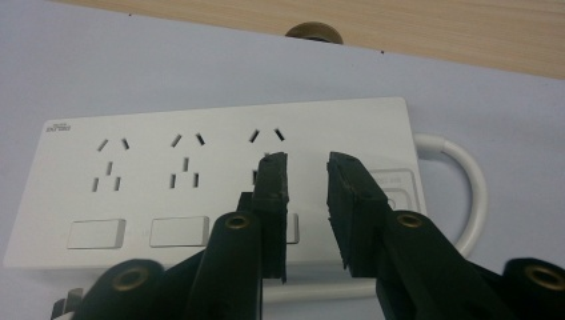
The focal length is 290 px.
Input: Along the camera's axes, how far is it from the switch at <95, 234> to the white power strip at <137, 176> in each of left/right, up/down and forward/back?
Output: 1.7 cm right, 2.9 cm up, 1.0 cm forward
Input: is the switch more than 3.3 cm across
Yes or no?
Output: no
